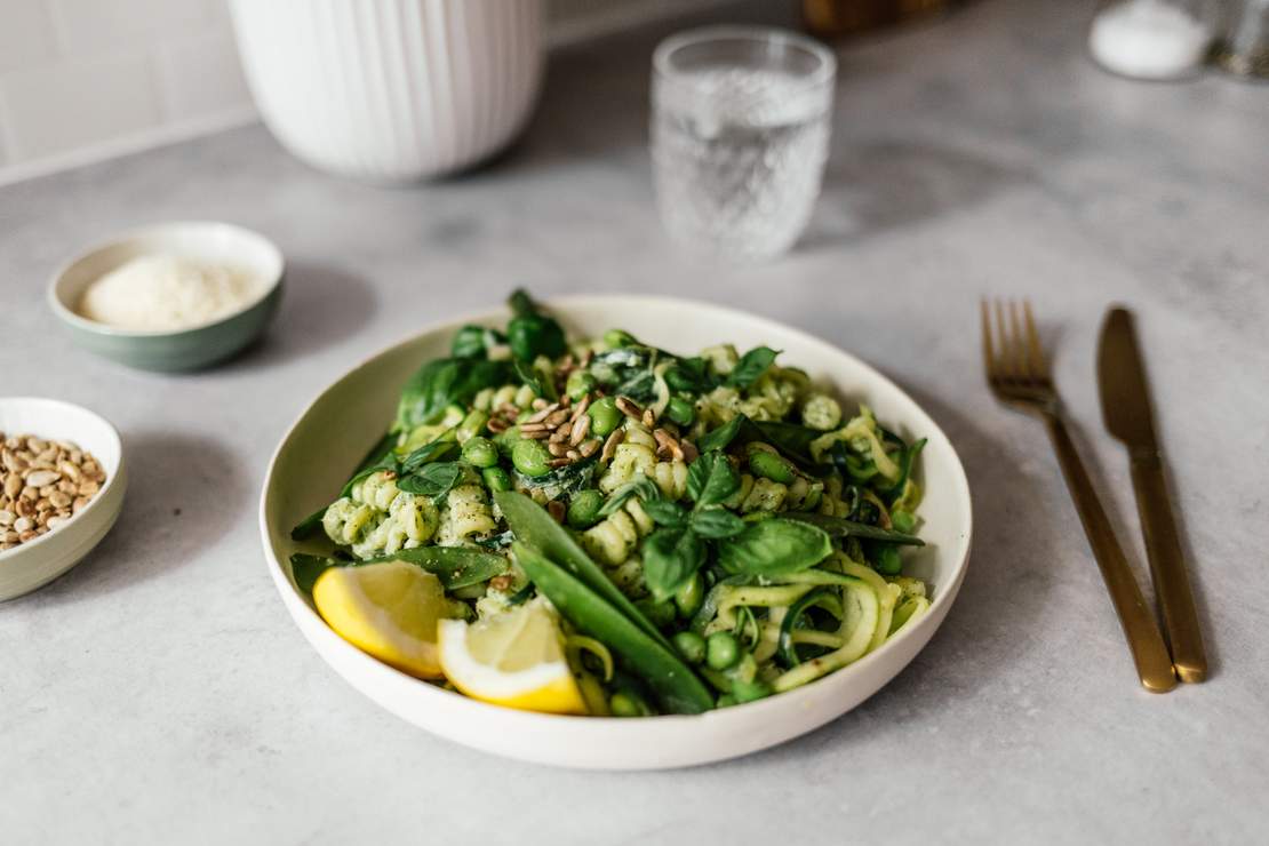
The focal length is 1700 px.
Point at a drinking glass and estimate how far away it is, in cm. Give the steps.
Pixel: (740, 136)
Edges: (729, 257), (748, 26)
Span in the image = sqrt((748 - 729)^2 + (257 - 26)^2) = 232 px
Actual span: about 10.2 cm
Depth = focal length * actual span / span in the image = 1700 * 10.2 / 232 = 74.7 cm
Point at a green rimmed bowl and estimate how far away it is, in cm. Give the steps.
Pixel: (177, 340)
Edges: (54, 312), (281, 277)
Span in the image = sqrt((281 - 54)^2 + (312 - 277)^2) = 230 px
Actual span: about 9.1 cm
Depth = focal length * actual span / span in the image = 1700 * 9.1 / 230 = 67.3 cm
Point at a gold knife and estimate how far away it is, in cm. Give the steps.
Pixel: (1149, 486)
Edges: (1108, 313), (1195, 681)
Span in the image = sqrt((1195 - 1108)^2 + (681 - 313)^2) = 378 px
Actual span: about 13.8 cm
Depth = focal length * actual span / span in the image = 1700 * 13.8 / 378 = 62.1 cm
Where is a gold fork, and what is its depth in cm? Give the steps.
Pixel: (1043, 402)
Edges: (994, 303), (1165, 692)
Span in the image = sqrt((1165 - 994)^2 + (692 - 303)^2) = 425 px
Actual span: about 15.7 cm
Depth = focal length * actual span / span in the image = 1700 * 15.7 / 425 = 62.8 cm
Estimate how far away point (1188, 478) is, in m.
0.627
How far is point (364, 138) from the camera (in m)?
0.754
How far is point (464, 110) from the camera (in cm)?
76.1
